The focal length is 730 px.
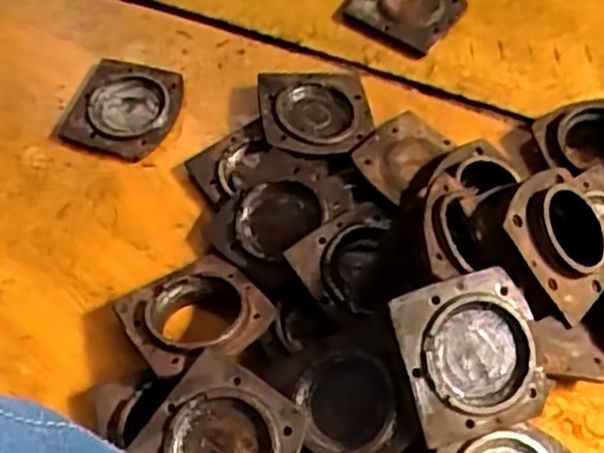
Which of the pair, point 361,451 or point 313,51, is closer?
point 361,451

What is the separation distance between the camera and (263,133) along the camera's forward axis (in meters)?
1.262

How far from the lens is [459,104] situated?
124.3cm

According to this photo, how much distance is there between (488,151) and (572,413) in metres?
0.410

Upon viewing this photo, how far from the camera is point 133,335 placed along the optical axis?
35.65 inches

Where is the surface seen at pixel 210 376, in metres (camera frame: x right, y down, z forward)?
(-0.104, 0.170, 0.826)

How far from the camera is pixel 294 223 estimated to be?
1072mm

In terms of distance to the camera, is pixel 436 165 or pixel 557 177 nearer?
pixel 557 177

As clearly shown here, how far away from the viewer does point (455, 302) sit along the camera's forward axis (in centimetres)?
78.6

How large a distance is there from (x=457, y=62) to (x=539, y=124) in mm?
218

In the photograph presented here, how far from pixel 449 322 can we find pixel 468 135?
481mm

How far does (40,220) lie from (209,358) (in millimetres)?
462

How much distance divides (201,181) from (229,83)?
42.4cm

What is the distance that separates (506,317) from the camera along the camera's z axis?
795mm

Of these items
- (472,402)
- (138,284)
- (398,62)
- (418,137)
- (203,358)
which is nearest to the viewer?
(472,402)

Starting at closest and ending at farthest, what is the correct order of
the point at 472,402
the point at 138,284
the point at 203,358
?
the point at 472,402 → the point at 203,358 → the point at 138,284

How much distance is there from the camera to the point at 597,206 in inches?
39.12

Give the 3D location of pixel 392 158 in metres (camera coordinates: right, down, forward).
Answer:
(0.135, -0.101, 1.089)

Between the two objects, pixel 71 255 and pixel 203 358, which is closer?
pixel 203 358

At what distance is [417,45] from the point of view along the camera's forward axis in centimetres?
137.3

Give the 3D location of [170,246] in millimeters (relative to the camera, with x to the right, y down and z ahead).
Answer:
(-197, 30, 1099)

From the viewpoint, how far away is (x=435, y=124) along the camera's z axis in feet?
3.934

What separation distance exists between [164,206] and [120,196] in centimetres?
8.2
